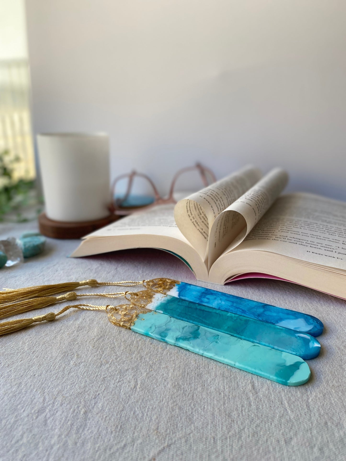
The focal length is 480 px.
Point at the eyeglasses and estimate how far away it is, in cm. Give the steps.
Pixel: (154, 198)
Opposite edges: (111, 203), (212, 172)
Span in pixels = √((212 - 111)² + (203 - 172)²) = 106 px
Physical span ≈ 13.5 cm
Depth = focal length · physical span / span in pixels = 480 · 13.5 / 106 = 61.1 cm
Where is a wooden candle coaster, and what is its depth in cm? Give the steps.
Pixel: (70, 227)
Opposite edges: (40, 228), (118, 217)
Span in pixels = √((118 - 40)² + (228 - 217)²) = 79 px
Physical span ≈ 8.8 cm
Depth = focal length · physical span / span in pixels = 480 · 8.8 / 79 = 53.5 cm
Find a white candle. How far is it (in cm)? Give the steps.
Pixel: (75, 175)
Opposite edges: (69, 133), (81, 220)
Span in pixels = √((81 - 69)² + (220 - 133)²) = 88 px
Physical span ≈ 9.5 cm
Depth = focal length · physical span / span in pixels = 480 · 9.5 / 88 = 51.8 cm
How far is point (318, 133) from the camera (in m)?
0.592
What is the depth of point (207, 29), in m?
0.592
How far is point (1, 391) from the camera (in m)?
0.323
